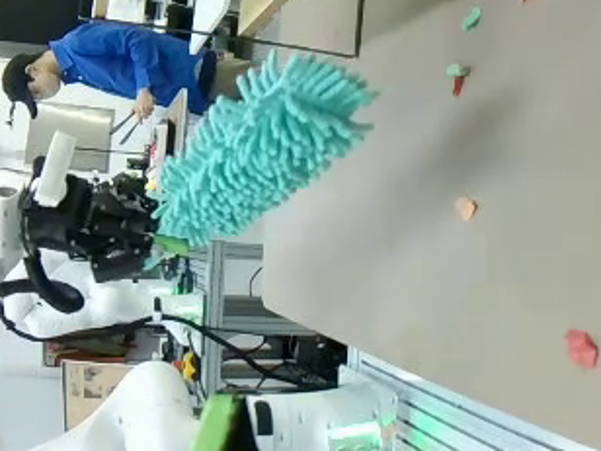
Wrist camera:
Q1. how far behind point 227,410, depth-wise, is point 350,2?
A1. 802 mm

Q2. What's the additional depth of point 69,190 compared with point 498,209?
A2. 157 mm

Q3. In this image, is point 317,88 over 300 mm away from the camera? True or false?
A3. True

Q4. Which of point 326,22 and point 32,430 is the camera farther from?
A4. Point 32,430

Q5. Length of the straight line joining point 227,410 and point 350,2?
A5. 876 mm

